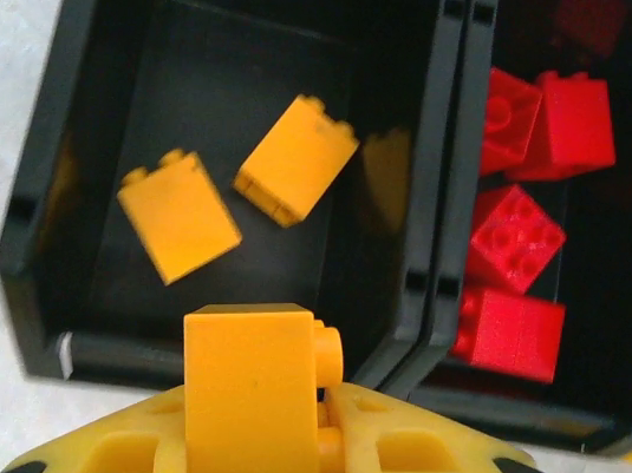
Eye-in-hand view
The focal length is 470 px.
**Question:** Would a person facing the camera need to reach to their left to get the red lego at pixel (514, 240)?
**Answer:** Yes

**Question:** From the camera's view, can you rule out the yellow lego at pixel (307, 148) being to the left of the red lego at pixel (514, 240)?
**Answer:** No

**Question:** Trimming the image from the top edge downward, which of the red lego at pixel (514, 240) or the yellow lego at pixel (307, 148) stays visible longer?
**Answer:** The red lego

**Question:** Which is safer from a crop that removes the bottom part of the photo, the red lego at pixel (514, 240) or the yellow lego at pixel (307, 148)?
**Answer:** The yellow lego

